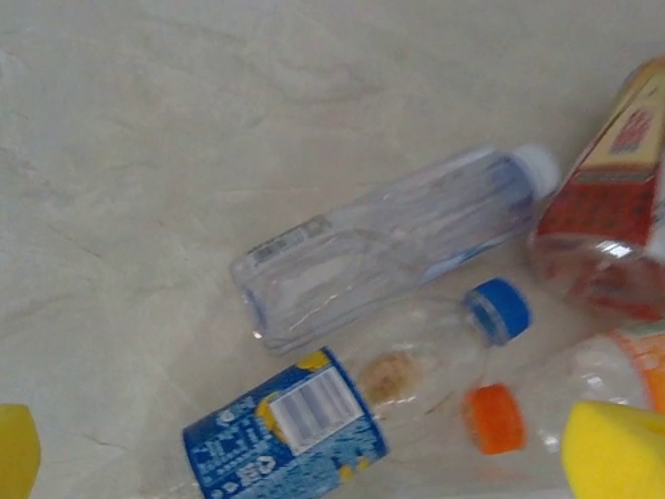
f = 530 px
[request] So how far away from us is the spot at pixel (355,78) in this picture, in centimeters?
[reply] 34.4 centimeters.
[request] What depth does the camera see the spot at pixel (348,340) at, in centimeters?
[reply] 27.1 centimeters.
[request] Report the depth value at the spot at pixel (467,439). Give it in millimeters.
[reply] 283 millimeters.
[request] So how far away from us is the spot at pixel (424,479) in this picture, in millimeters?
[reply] 275 millimeters.
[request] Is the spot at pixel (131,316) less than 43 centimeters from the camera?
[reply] Yes.
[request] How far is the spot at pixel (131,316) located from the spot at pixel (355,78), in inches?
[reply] 8.1 inches.
